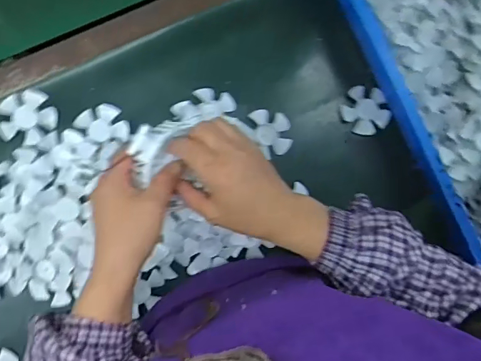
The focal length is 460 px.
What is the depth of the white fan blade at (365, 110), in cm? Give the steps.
Edges: (339, 111), (390, 112)
Real span ≈ 8.0 cm
Apparent span = √((390 - 339)² + (112 - 111)²) = 51 px
Distance = focal length × real span / apparent span = 460 × 8.0 / 51 = 72.2 cm
